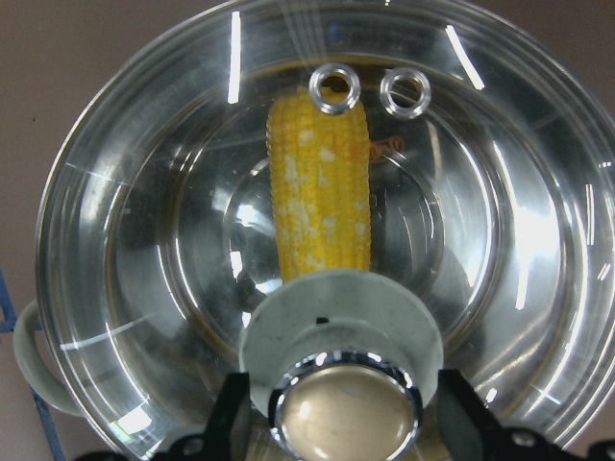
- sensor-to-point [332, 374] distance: 13 cm.
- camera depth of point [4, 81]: 29 cm.
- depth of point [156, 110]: 17 cm.
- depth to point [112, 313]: 20 cm.
